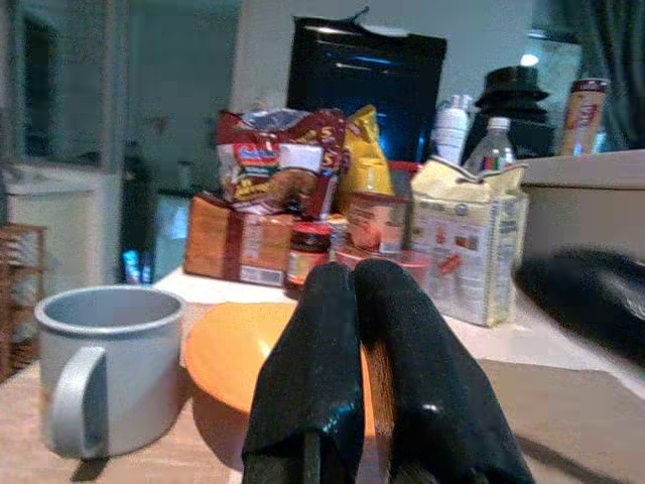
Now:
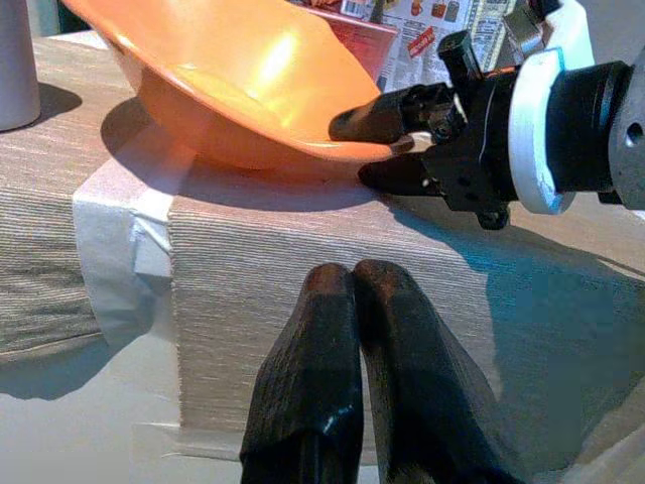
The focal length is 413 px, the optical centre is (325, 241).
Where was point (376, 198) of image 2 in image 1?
hidden
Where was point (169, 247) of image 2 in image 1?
out of view
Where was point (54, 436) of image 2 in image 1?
out of view
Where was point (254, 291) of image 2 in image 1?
out of view
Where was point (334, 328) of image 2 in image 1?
on the gripper
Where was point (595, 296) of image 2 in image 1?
out of view
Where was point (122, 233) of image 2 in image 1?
out of view
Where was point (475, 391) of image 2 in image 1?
on the gripper
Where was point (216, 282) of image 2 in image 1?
out of view
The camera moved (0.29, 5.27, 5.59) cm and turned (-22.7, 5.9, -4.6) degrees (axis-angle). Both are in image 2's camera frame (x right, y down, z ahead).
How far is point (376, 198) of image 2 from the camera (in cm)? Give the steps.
Match in image 1: hidden, so can't triangulate
Depth by eye ≈ 23.5 cm
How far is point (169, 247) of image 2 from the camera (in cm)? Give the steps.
Match in image 1: out of view, so can't triangulate
Depth by eye ≈ 18.5 cm
